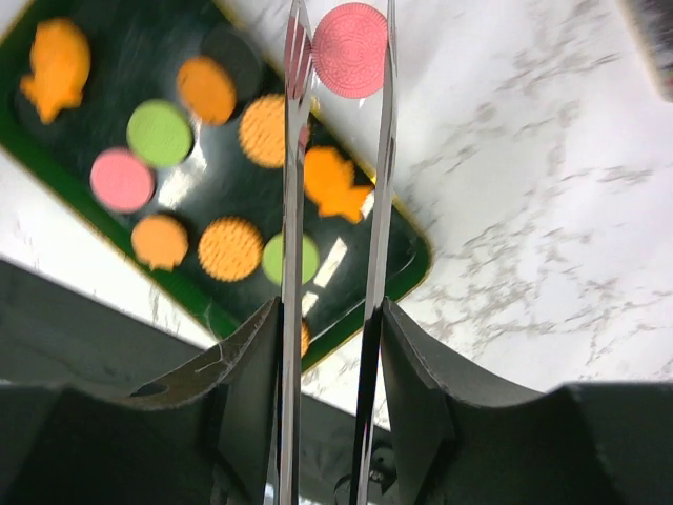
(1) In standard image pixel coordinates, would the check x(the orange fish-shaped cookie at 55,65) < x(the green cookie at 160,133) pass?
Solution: Yes.
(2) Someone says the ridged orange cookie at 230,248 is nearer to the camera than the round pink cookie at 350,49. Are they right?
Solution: No.
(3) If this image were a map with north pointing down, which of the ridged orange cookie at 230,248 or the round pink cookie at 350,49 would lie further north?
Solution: The ridged orange cookie.
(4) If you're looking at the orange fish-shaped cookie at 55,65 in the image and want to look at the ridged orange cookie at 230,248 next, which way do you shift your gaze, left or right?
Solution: Right.
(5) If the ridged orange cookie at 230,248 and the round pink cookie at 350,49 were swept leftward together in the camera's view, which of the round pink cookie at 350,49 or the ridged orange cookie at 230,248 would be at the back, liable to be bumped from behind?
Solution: The round pink cookie.
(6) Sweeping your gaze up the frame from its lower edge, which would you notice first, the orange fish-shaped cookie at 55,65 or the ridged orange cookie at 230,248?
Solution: The ridged orange cookie.
